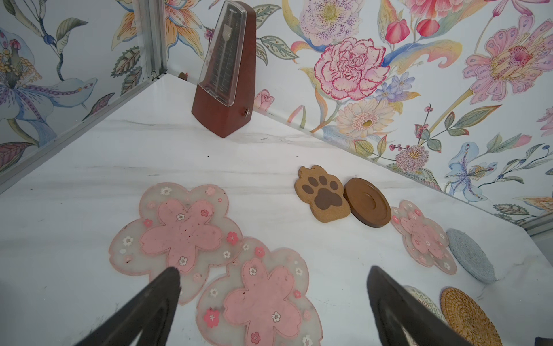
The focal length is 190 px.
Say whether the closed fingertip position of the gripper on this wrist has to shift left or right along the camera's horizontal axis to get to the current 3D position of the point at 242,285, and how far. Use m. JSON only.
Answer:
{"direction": "left", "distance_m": 0.039}

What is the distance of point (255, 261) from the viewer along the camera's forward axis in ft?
0.891

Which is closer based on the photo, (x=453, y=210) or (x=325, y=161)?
(x=325, y=161)

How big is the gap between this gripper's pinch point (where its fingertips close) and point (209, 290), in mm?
181

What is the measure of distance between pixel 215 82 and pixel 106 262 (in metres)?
0.290

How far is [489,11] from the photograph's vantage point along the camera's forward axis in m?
0.347

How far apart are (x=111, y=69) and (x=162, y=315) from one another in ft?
1.586

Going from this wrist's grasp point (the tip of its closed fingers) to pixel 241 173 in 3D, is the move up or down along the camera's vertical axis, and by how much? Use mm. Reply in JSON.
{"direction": "up", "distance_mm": 42}

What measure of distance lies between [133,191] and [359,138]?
0.529m

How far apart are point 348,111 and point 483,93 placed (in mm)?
284

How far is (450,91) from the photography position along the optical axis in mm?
441

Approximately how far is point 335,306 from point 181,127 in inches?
14.99

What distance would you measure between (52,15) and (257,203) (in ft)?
1.266

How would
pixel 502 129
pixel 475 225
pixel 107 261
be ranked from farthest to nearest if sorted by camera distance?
1. pixel 475 225
2. pixel 502 129
3. pixel 107 261

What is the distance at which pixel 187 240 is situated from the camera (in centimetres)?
25.8

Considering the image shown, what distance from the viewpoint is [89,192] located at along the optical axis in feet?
0.833

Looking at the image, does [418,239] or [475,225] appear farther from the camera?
[475,225]

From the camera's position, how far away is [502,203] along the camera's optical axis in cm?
60.9

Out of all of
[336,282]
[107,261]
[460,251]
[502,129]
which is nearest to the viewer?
[107,261]

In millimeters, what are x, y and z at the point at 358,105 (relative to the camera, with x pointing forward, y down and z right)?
(493, -148, 215)

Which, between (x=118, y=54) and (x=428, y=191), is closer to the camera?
(x=118, y=54)

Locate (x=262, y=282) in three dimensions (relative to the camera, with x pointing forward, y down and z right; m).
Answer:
(0.259, 0.142, -0.015)

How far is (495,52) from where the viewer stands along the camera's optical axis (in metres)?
0.382

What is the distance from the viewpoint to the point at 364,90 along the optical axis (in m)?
0.468

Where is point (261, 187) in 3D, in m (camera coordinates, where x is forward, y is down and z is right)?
(0.354, 0.032, -0.022)

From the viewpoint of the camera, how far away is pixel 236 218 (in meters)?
0.301

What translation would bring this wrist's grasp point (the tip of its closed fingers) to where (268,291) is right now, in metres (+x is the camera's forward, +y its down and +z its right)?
(0.160, 0.100, -0.007)
